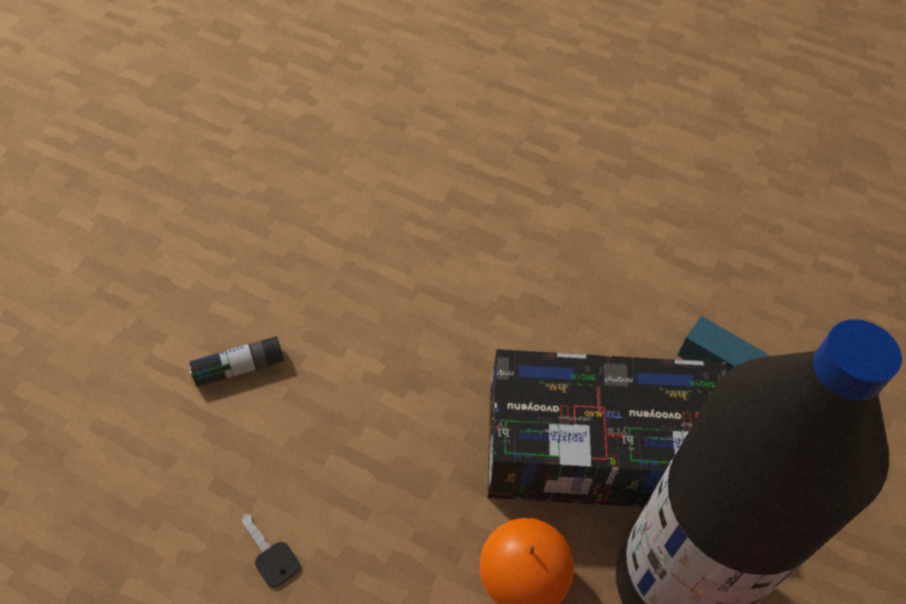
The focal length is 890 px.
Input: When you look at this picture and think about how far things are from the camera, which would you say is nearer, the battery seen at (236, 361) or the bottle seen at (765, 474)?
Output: Closer: the bottle
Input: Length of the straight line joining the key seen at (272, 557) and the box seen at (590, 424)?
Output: Around 239 mm.
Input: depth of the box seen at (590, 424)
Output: That's 614 mm.
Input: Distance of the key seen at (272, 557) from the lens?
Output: Depth: 615 mm.
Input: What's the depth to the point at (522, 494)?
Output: It's about 641 mm away.
